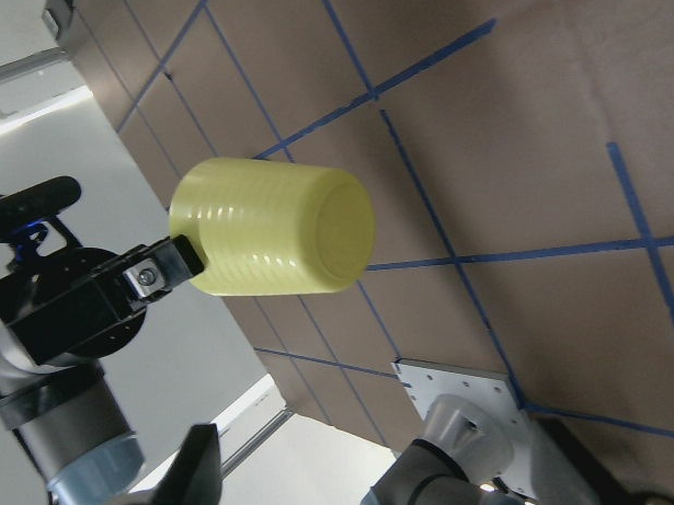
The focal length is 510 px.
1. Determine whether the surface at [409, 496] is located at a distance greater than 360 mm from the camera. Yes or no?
Yes
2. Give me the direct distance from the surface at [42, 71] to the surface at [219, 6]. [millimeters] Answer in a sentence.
The actual distance between the surface at [42, 71] and the surface at [219, 6] is close to 776 mm.
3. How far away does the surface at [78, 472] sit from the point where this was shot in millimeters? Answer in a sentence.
The surface at [78, 472] lies at roughly 388 mm from the camera.
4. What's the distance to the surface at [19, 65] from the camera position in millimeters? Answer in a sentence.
The camera is separated from the surface at [19, 65] by 1210 mm.
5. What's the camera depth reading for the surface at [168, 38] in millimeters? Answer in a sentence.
The surface at [168, 38] sits 876 mm from the camera.
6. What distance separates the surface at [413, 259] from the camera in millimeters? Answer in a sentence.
The distance from the camera to the surface at [413, 259] is 729 mm.
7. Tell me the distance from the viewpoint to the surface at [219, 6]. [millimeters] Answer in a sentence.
Along the camera's viewing axis, the surface at [219, 6] is 725 mm out.
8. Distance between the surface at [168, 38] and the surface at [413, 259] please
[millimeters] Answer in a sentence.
From the surface at [168, 38] to the surface at [413, 259] it is 571 mm.
